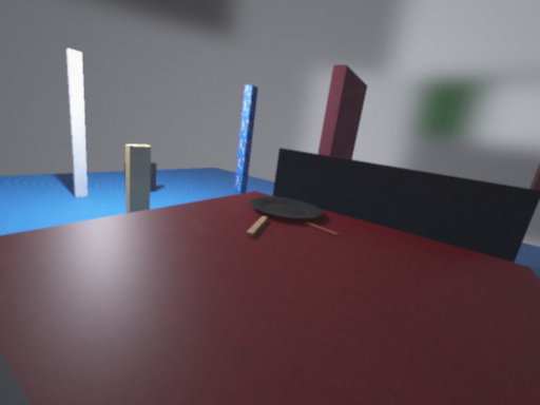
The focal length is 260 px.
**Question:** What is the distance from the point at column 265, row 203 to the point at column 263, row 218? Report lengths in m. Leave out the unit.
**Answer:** 0.18

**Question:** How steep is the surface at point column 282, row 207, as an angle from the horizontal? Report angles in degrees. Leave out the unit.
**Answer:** 1

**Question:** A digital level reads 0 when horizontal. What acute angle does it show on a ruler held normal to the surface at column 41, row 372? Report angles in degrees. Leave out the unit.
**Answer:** 90

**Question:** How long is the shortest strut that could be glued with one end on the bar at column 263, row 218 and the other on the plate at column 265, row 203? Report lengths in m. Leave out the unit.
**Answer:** 0.02

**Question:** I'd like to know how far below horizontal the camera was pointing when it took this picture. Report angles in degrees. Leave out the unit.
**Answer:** 14

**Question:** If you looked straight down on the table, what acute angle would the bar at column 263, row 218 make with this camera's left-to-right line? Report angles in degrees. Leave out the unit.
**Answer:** 76

